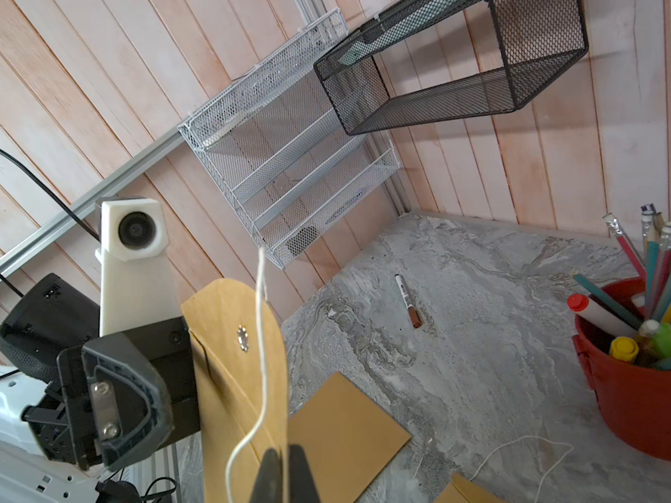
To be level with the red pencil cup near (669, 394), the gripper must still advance one hundred thirty-three millimetres.
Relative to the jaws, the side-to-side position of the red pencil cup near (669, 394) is two hundred eighty-five millimetres right.
